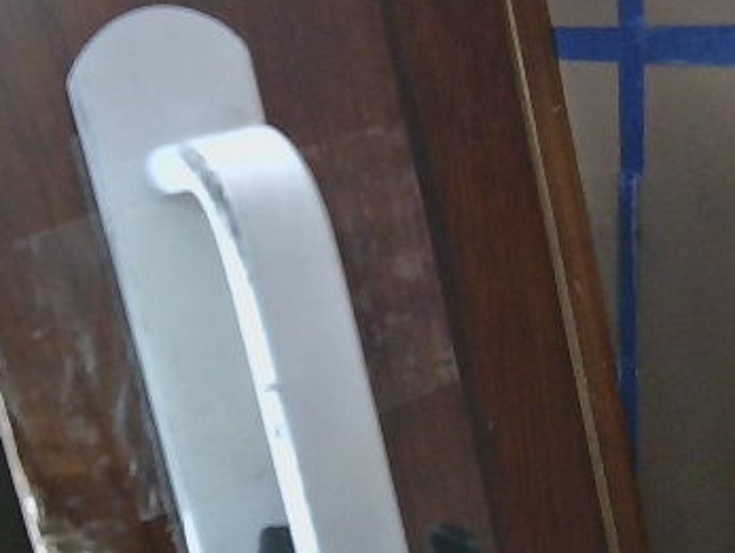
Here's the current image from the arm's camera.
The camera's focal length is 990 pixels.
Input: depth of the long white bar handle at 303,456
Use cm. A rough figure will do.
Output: 12 cm
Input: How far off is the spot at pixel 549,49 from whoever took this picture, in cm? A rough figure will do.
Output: 30 cm
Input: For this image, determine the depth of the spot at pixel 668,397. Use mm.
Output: 298 mm
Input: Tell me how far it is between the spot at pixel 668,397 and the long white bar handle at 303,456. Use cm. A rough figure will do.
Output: 20 cm
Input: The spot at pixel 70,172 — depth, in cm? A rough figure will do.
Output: 14 cm
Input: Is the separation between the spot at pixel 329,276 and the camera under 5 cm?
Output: No
